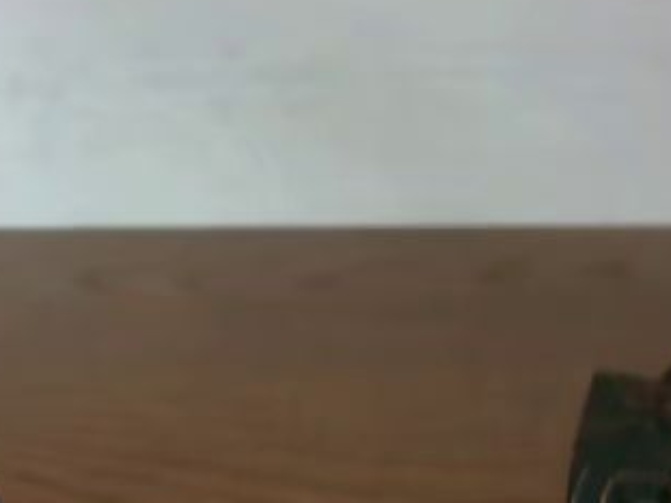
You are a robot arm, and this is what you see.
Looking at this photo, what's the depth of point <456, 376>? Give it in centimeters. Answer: 42.1 centimeters
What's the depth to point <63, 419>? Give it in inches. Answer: 16.2 inches
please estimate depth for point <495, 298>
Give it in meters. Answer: 0.500 meters
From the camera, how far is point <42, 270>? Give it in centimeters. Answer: 60.5 centimeters
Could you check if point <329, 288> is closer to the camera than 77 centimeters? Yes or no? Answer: yes
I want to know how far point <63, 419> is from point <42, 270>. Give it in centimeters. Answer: 23.0 centimeters
